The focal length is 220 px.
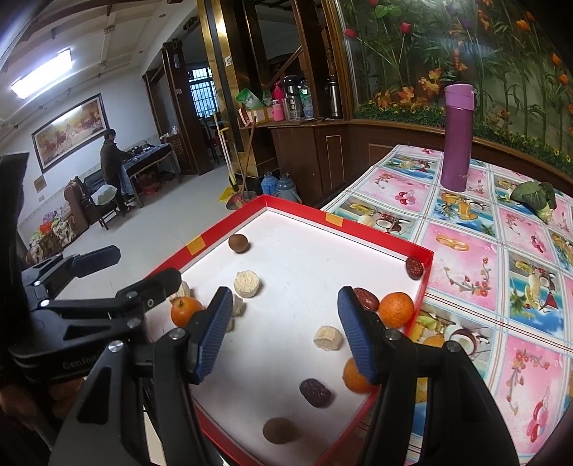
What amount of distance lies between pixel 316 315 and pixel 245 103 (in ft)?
6.21

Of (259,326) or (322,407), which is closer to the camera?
(322,407)

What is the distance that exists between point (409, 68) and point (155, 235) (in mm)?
2551

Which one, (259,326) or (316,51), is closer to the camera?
(259,326)

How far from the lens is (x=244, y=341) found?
184mm

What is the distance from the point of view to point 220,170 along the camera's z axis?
3306 millimetres

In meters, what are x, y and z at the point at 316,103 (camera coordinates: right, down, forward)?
(0.230, -0.939, 1.342)

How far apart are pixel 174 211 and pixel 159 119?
2.55 metres

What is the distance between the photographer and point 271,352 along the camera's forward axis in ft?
0.57

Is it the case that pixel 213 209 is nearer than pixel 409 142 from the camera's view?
No

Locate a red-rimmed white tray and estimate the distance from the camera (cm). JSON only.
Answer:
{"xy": [298, 257], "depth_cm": 26.4}

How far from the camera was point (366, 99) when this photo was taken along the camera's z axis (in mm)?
1178

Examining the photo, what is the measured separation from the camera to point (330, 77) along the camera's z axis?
1.28 meters

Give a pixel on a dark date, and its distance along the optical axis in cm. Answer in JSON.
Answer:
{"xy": [315, 392], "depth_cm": 12.9}

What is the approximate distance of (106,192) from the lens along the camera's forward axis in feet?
7.41

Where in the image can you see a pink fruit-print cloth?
[501, 286]

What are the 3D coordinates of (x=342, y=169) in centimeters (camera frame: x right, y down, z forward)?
(42.1, -48.0, 149.2)

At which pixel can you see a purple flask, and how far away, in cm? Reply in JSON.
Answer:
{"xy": [458, 136], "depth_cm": 28.7}

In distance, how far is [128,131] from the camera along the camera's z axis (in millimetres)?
3200

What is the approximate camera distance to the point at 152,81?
295.9 cm

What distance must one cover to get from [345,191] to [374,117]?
114.1cm
